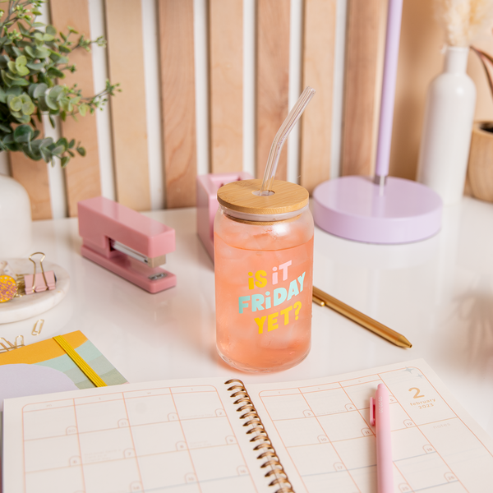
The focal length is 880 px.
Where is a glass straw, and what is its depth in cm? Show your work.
Location: (283, 138)
Edge pixels: (259, 195), (308, 85)
Size in pixels = sqrt((308 - 259)**2 + (195 - 85)**2) = 120 px
Real size ~ 8.6 cm
Depth = focal length * real size / size in pixels = 880 * 8.6 / 120 = 63.1 cm
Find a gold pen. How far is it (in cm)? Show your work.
Location: (359, 318)
Edge pixels: (313, 292), (412, 346)
Size in pixels = sqrt((412 - 313)**2 + (346 - 292)**2) = 113 px
Real size ~ 9.5 cm
Depth = focal length * real size / size in pixels = 880 * 9.5 / 113 = 74.0 cm
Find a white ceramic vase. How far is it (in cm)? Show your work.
Location: (449, 128)
Edge pixels: (444, 204), (457, 48)
Size in pixels = sqrt((457 - 444)**2 + (204 - 48)**2) = 157 px
Real size ~ 18.1 cm
Depth = focal length * real size / size in pixels = 880 * 18.1 / 157 = 101.5 cm
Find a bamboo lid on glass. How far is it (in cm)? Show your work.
Location: (263, 203)
Edge pixels: (218, 196), (307, 198)
Size in pixels = sqrt((307 - 218)**2 + (198 - 196)**2) = 89 px
Real size ~ 6.4 cm
Depth = focal length * real size / size in pixels = 880 * 6.4 / 89 = 63.3 cm
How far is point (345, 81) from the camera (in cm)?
106.6
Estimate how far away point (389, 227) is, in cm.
92.3
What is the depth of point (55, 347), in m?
0.70
